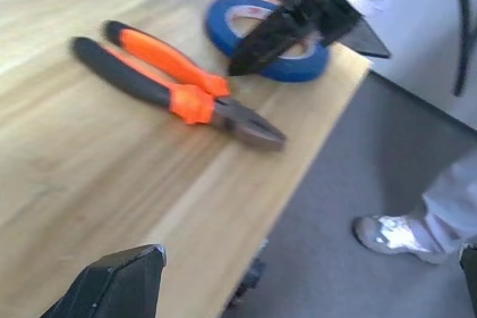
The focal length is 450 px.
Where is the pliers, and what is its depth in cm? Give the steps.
Position in the image: (201, 99)
Edges: (85, 37), (286, 138)
Span in the image = sqrt((286 - 85)**2 + (138 - 37)**2) = 225 px
Actual span ~ 15.1 cm
Distance = focal length * actual span / span in the image = 450 * 15.1 / 225 = 30.2 cm
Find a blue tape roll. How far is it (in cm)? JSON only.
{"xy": [289, 68], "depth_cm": 36.5}
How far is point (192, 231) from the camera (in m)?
0.247
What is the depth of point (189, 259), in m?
0.235
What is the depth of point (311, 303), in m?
0.962
